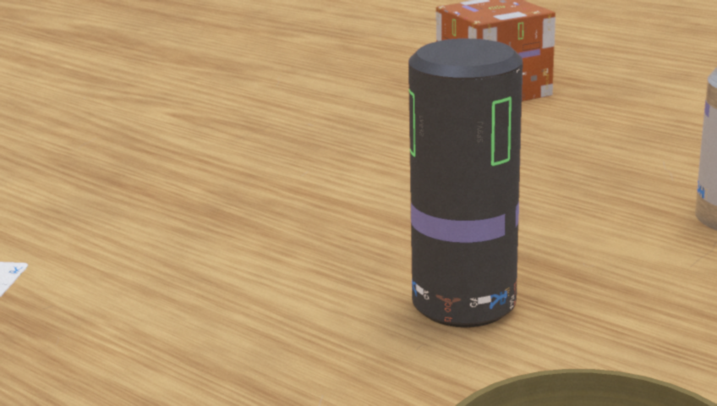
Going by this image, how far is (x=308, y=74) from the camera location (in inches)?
37.70

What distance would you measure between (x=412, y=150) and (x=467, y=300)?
78 millimetres

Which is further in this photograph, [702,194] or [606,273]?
[702,194]

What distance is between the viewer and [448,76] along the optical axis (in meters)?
0.51

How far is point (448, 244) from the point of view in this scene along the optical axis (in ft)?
1.79

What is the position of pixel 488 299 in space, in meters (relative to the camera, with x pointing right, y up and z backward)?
(0.063, -0.047, -0.559)

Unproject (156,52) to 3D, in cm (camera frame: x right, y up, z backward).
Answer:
(-18.1, 13.5, -103.2)

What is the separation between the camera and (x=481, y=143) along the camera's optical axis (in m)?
0.53

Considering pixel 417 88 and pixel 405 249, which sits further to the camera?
pixel 405 249

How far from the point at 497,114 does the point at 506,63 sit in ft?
0.08

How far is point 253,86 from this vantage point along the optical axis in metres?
0.93

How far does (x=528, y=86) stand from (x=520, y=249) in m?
0.26

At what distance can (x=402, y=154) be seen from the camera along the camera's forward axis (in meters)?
0.78

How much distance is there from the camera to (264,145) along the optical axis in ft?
2.65

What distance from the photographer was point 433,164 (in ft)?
1.75

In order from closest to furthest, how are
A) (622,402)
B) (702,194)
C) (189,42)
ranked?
(622,402) < (702,194) < (189,42)

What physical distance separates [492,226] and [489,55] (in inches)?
3.16
